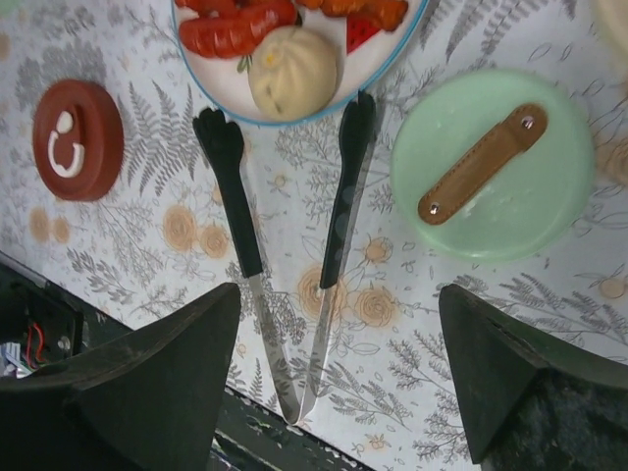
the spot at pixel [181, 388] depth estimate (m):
0.098
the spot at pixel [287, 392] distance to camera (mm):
330
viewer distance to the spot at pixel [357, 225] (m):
0.288
